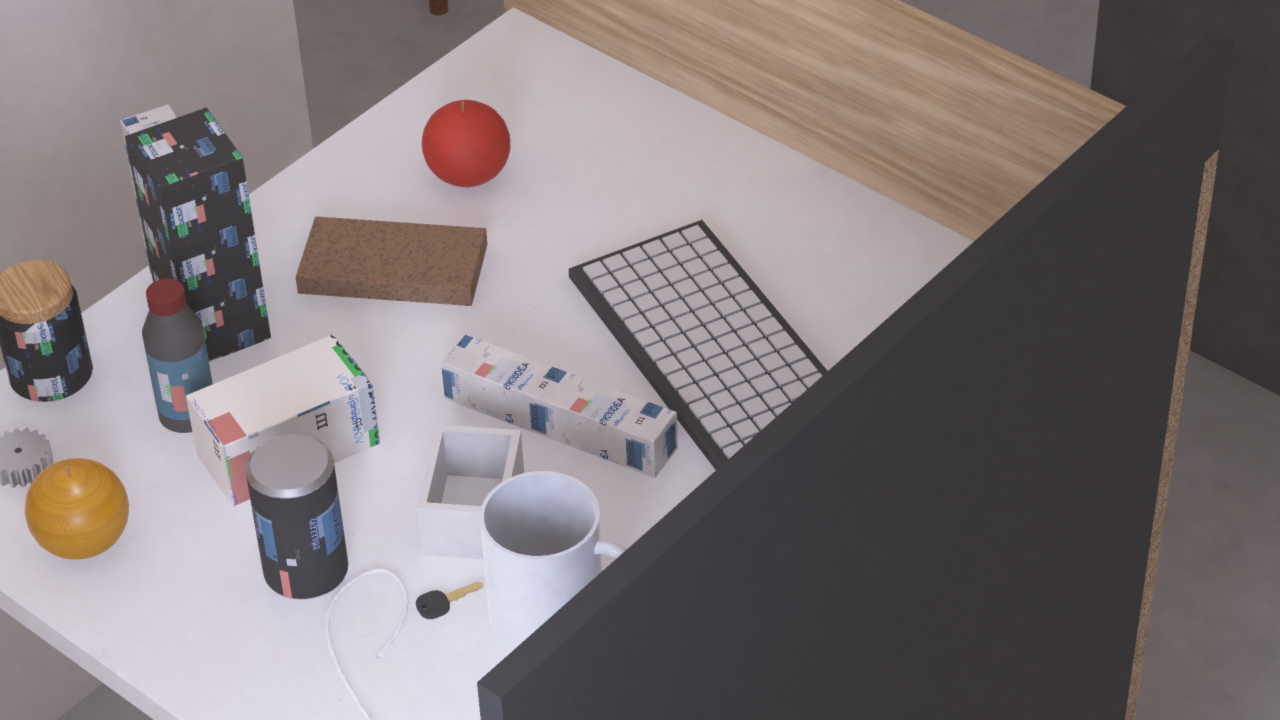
The estimated depth of the bottle near [174, 353] from the camera is 2.29m.
The gear near [23, 456] is at a depth of 2.31m.
The mug near [538, 529] appears at a camera distance of 2.20m.
The distance from the camera to the jar near [42, 332] comes out to 2.32m.
The scene depth at pixel [474, 556] is 2.24m.
